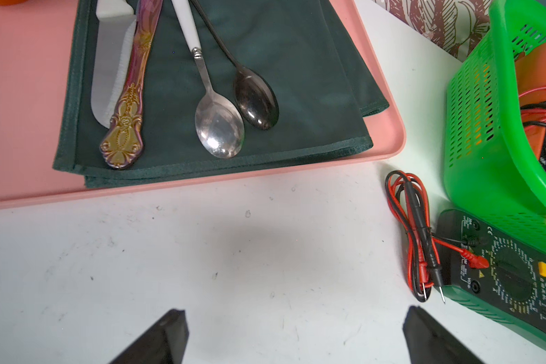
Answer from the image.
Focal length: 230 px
**Which way does the green multimeter located at <519, 288> need to move, left or right, to be horizontally centred in the photo?**
Left.

**how far and which way, in camera directions (left/right, up/down, forward/back), is the pink tray located at <23, 90> from the green multimeter located at <519, 288>?**
15.7 in left, 5.9 in up, 1.9 in back.

**In camera-relative terms, what left/right, up/down and forward/back movement carries the green basket located at <507, 127> to the position of the green multimeter located at <519, 288>?**
1.8 in right, 5.1 in down, 1.5 in forward.

